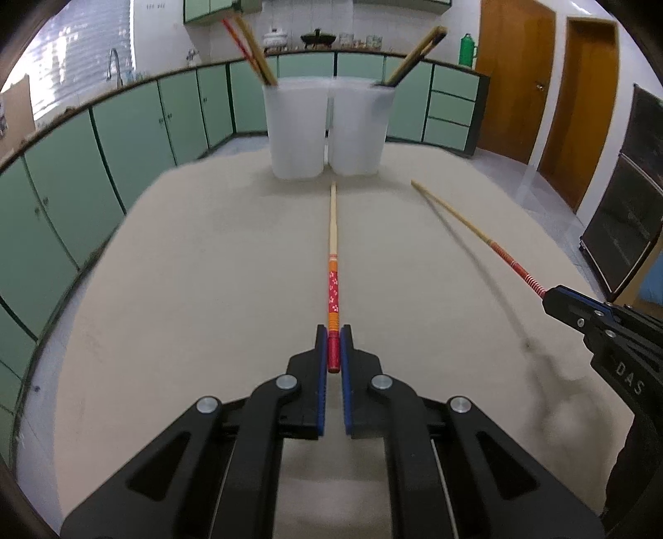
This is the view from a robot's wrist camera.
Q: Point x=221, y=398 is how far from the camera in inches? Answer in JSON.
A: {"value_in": 5}
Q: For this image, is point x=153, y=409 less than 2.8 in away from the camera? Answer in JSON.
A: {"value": false}
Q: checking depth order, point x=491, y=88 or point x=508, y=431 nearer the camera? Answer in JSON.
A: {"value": "point x=508, y=431"}
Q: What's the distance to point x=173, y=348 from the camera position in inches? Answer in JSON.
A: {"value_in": 6}
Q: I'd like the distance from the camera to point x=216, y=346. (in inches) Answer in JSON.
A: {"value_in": 6}
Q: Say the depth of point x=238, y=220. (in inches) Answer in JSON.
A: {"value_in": 10}
